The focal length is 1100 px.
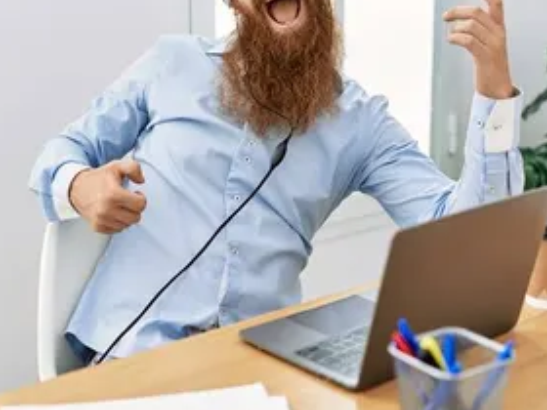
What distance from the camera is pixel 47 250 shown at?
5.51 ft

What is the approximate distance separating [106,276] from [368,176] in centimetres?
50

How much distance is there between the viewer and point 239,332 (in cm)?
141

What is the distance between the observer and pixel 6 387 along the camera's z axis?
2515 millimetres

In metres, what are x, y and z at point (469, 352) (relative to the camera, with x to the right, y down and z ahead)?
(0.20, 0.15, 1.15)

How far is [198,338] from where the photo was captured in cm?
140

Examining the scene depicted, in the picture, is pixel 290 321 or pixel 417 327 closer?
pixel 417 327

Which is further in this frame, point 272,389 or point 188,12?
point 188,12

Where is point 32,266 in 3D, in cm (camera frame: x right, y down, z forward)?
(-55, 14, 251)

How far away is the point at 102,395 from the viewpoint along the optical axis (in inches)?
48.1

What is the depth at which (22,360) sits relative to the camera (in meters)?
2.53

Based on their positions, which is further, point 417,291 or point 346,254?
point 346,254

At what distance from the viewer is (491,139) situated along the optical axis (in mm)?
1630

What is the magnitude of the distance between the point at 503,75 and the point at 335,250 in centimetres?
161

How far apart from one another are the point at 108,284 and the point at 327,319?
1.40 ft

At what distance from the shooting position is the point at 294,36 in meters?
1.89

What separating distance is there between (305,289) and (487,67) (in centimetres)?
161

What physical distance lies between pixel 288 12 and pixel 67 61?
0.77 meters

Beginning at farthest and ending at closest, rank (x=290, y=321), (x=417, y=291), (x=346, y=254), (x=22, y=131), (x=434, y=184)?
(x=346, y=254), (x=22, y=131), (x=434, y=184), (x=290, y=321), (x=417, y=291)

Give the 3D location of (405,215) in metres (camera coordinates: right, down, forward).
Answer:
(0.22, 0.02, 1.87)

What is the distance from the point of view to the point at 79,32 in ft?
8.13

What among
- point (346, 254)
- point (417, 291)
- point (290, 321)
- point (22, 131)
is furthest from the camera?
point (346, 254)

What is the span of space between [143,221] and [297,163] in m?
0.28
